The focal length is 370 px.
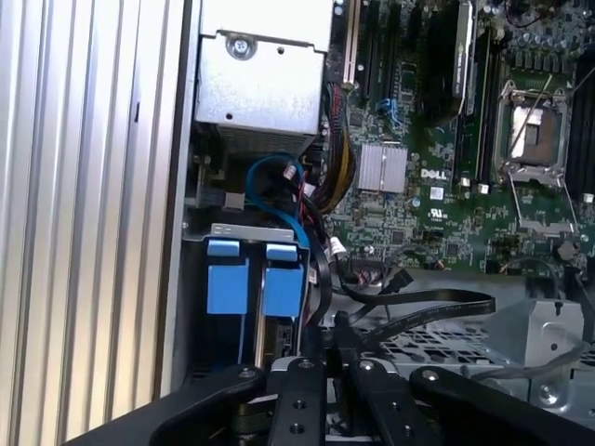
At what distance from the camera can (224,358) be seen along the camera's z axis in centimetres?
30.5

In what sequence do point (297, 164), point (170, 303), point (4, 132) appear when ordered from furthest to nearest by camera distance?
point (4, 132), point (297, 164), point (170, 303)

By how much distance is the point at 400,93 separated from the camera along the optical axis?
34.3cm

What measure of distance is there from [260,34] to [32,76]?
0.851ft

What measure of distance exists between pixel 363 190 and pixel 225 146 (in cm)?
15.4

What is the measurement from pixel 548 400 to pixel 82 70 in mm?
483

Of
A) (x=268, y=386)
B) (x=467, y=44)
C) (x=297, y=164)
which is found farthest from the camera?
(x=467, y=44)

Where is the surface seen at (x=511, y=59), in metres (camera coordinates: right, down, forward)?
(0.208, -0.163, 0.353)

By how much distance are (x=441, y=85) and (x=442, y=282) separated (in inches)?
7.47

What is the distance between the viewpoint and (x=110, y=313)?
337 millimetres

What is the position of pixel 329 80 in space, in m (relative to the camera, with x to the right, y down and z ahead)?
(0.022, -0.105, 0.262)

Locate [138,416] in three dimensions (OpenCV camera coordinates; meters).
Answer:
(-0.039, 0.046, 0.089)

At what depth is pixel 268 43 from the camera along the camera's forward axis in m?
0.184

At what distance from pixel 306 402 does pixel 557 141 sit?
1.298 ft

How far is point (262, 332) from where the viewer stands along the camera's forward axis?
0.674ft

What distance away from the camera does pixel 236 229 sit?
195 millimetres

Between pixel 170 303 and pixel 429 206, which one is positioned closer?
pixel 170 303

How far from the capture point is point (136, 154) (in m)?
0.337

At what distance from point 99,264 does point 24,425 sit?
0.159m

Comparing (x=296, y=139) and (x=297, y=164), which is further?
(x=297, y=164)

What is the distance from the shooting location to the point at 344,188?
0.271 meters

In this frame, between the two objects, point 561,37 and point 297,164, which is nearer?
point 297,164

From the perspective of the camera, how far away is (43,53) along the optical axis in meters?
0.322
